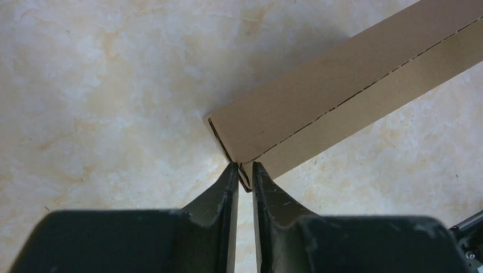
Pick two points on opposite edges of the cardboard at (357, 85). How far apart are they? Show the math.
True size ≈ 7.4 cm
Edges: (336, 46), (376, 120)
Size in pixels = √((376 - 336)² + (120 - 46)²) = 84 px
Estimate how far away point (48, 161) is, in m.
0.313
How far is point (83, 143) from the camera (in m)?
0.319
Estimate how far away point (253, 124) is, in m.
0.178
